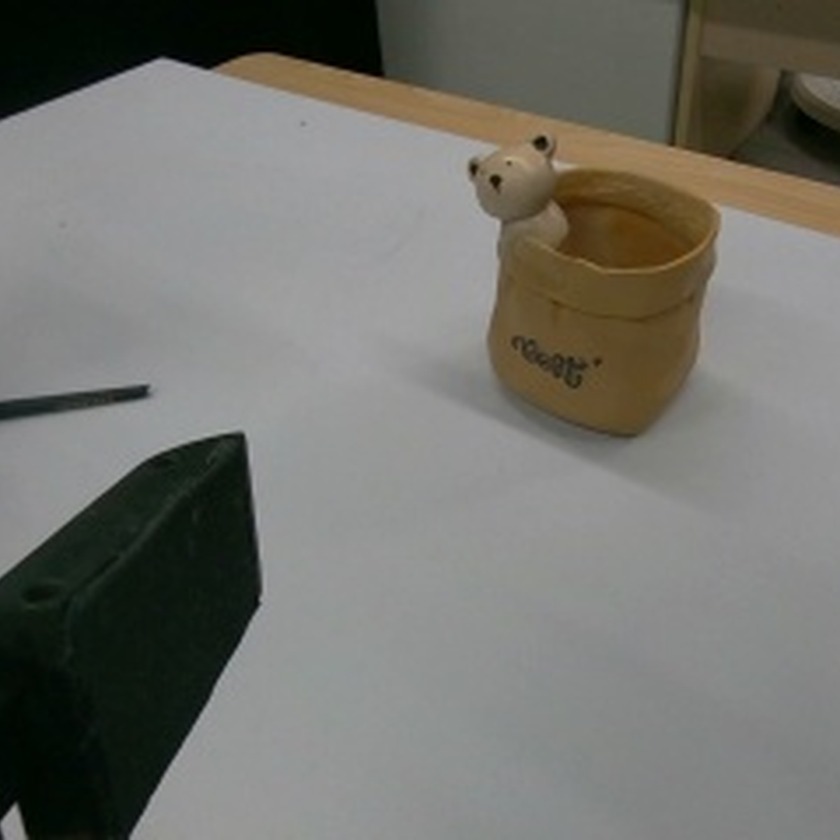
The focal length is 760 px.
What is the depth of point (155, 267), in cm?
40.0
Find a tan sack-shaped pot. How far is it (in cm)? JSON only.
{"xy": [607, 306], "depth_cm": 25.5}
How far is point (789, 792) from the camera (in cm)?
19.9
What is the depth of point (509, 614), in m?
0.241
